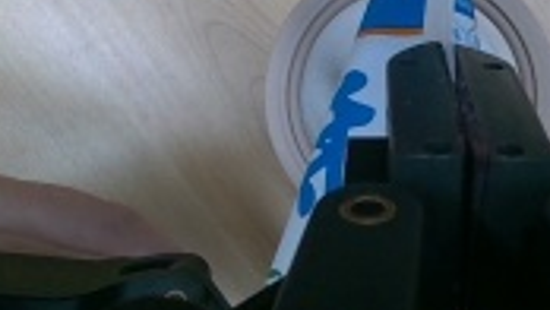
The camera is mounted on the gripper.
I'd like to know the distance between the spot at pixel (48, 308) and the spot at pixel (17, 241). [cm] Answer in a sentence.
Between the spot at pixel (48, 308) and the spot at pixel (17, 241), the distance is 5.8cm.
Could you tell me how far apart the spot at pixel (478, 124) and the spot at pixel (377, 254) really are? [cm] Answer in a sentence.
The Euclidean distance from the spot at pixel (478, 124) to the spot at pixel (377, 254) measures 2.8cm.
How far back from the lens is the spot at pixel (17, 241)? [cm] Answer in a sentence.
The camera is separated from the spot at pixel (17, 241) by 18.7cm.
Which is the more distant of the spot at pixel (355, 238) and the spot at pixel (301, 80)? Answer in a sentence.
Between the spot at pixel (355, 238) and the spot at pixel (301, 80), the greater distance from the camera belongs to the spot at pixel (301, 80).
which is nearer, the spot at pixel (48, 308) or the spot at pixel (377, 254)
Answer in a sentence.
Between the spot at pixel (48, 308) and the spot at pixel (377, 254), the one more in the foreground is the spot at pixel (377, 254).
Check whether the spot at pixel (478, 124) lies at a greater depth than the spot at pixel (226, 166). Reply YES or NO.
NO.
